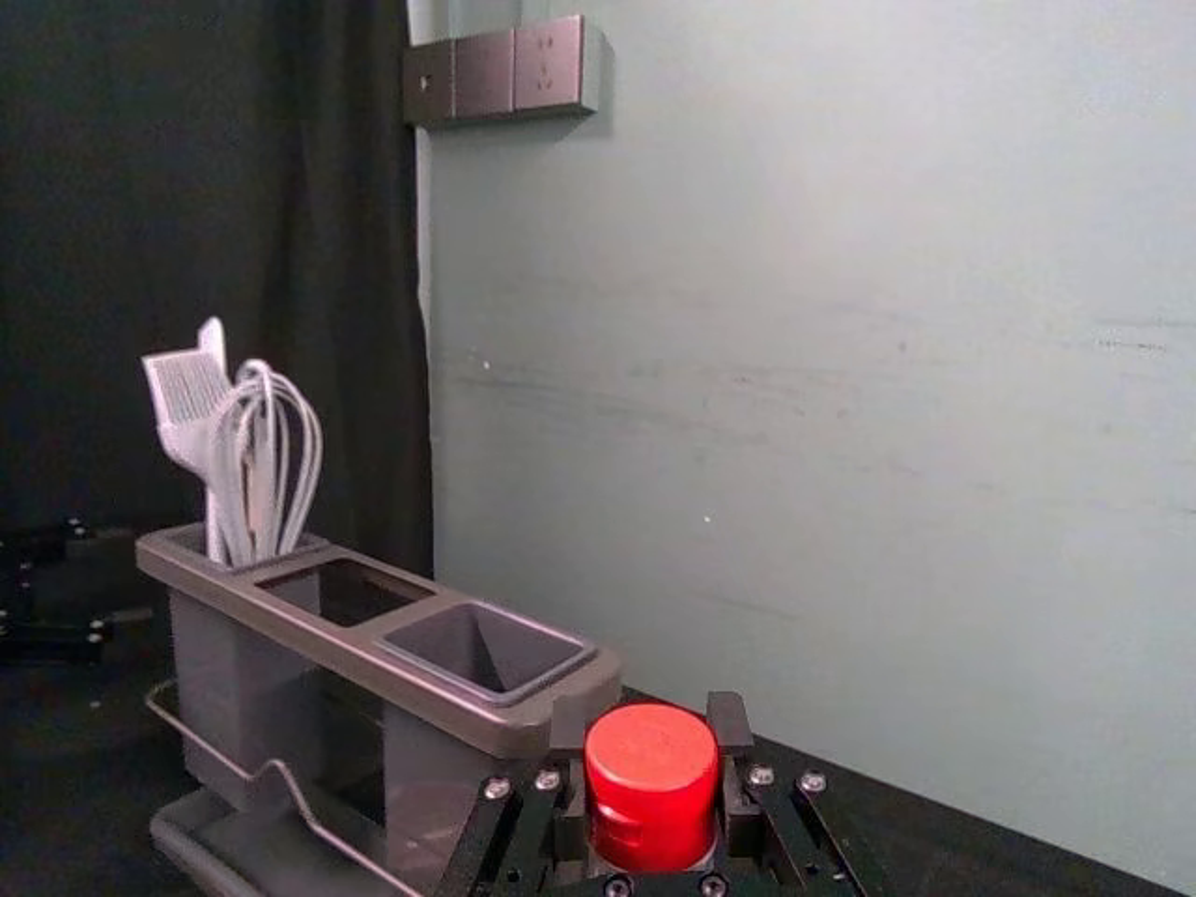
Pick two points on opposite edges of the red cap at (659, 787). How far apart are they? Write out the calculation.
Real size ~ 2.5 cm
Opposite edges: (585, 787), (720, 787)
Size in pixels = 720 - 585 = 135 px
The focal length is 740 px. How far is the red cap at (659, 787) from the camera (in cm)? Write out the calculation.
Distance from the camera = focal length * real size / size in pixels = 740 * 2.5 / 135 = 13.7 cm
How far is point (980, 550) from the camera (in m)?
0.659
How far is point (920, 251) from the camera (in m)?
0.647
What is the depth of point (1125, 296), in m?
0.572
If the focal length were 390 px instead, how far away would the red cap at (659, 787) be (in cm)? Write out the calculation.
Distance from the camera = focal length * real size / size in pixels = 390 * 2.5 / 135 = 7.2 cm
